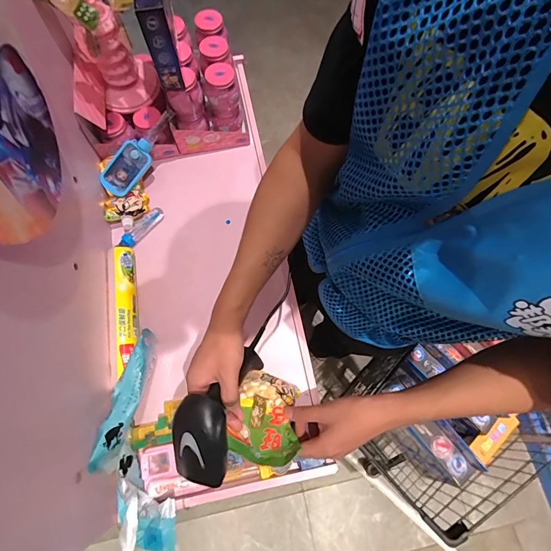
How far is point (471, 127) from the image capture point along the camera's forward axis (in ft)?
0.753

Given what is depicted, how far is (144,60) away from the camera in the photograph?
0.711m

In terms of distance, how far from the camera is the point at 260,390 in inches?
20.45

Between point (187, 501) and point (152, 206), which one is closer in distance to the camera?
point (187, 501)

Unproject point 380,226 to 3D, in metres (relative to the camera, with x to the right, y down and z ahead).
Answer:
(0.115, -0.054, 0.377)

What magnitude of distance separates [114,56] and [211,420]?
2.095ft

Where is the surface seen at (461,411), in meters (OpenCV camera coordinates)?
(0.227, 0.166, 0.419)

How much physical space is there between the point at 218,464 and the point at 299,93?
200.3cm

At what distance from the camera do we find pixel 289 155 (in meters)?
0.427

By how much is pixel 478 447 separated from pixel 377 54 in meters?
0.974

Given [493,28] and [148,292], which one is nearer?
[493,28]

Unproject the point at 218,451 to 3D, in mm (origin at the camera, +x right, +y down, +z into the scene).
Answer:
(-65, 200, 390)

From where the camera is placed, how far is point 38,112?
42.1cm

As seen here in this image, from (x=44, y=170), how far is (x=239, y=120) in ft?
1.350

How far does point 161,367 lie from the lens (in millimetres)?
602

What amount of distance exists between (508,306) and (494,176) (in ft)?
0.322

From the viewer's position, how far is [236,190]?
731mm

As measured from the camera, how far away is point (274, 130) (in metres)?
1.974

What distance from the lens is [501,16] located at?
193 millimetres

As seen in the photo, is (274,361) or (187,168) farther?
(187,168)

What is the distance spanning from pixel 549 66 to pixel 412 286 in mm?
195

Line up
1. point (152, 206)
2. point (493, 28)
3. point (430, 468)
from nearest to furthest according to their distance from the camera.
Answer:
point (493, 28) → point (152, 206) → point (430, 468)

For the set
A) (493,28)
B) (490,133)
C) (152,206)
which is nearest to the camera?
(493,28)
